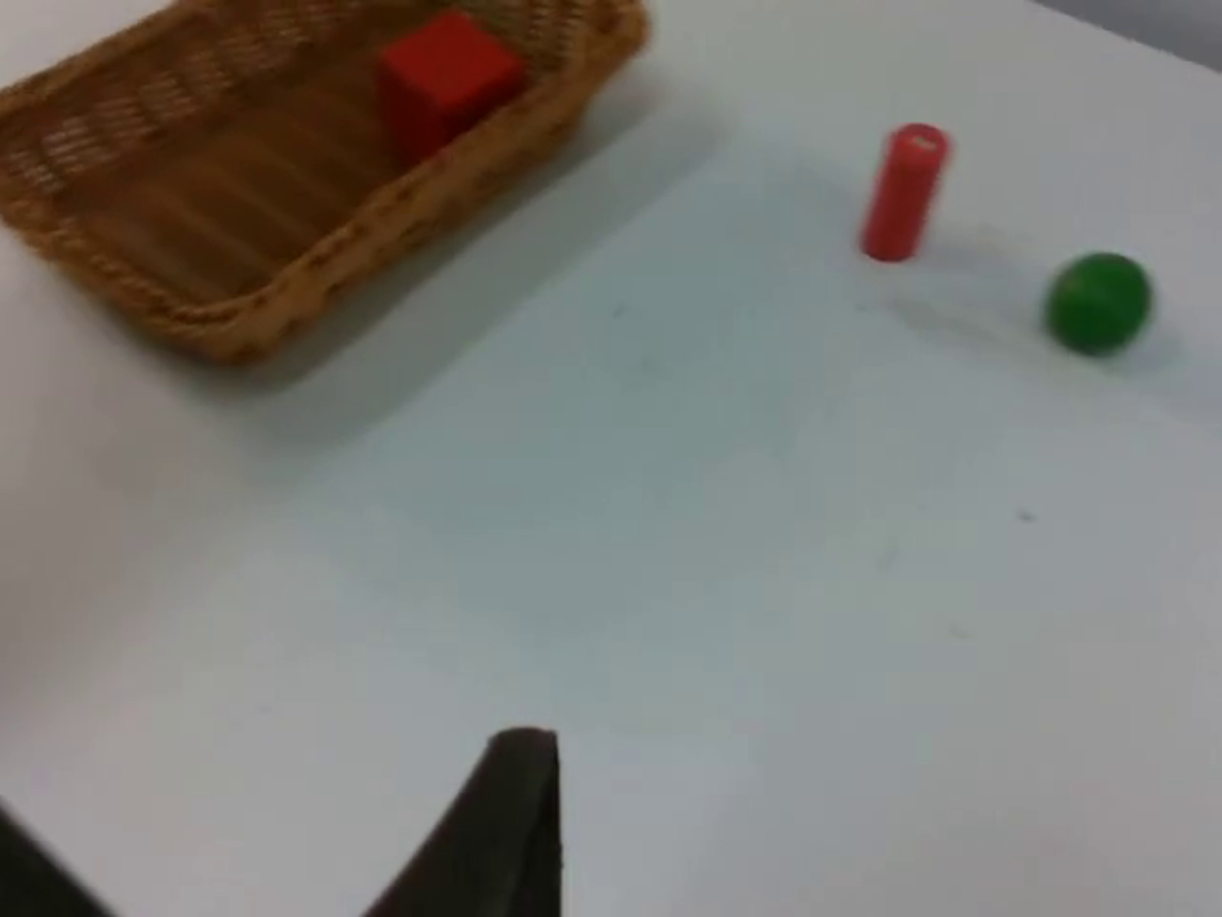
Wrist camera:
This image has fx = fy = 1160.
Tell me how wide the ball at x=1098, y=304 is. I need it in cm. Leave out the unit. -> 4.3
